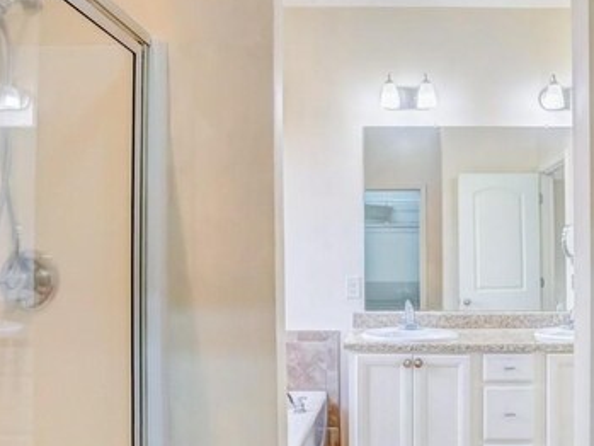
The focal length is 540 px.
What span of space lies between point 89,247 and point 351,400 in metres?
1.65

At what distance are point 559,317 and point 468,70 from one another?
1.46 meters

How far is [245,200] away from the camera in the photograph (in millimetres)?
1245

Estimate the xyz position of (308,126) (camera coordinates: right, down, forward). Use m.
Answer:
(0.08, -0.53, 3.12)

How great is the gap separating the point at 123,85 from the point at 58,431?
0.81m

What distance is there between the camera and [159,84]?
1.29m

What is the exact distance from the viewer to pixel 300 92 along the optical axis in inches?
123

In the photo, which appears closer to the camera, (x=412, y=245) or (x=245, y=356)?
(x=245, y=356)

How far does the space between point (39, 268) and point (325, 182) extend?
6.33 feet

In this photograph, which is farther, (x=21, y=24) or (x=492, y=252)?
(x=492, y=252)

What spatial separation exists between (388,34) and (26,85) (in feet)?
7.23

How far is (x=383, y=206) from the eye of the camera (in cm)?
304

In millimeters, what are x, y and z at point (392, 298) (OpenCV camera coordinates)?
(542, 429, 2986)

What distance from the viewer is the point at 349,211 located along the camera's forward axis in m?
3.05

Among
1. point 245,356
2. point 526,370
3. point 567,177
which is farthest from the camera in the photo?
point 567,177

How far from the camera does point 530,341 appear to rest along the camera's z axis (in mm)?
2481

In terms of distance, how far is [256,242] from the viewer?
1.23 m

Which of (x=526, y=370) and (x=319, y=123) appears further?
(x=319, y=123)

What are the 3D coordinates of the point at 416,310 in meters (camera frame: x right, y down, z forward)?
(0.67, 0.49, 2.94)

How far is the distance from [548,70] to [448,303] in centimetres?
142

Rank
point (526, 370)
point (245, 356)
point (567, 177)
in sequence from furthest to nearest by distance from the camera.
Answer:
point (567, 177)
point (526, 370)
point (245, 356)

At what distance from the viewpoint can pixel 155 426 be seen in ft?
4.01

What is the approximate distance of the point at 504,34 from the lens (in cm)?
298
